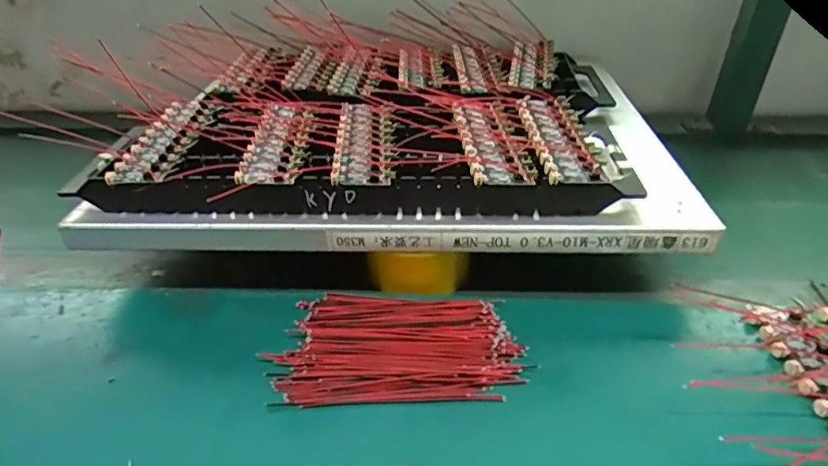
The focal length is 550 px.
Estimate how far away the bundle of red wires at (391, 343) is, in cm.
38.8
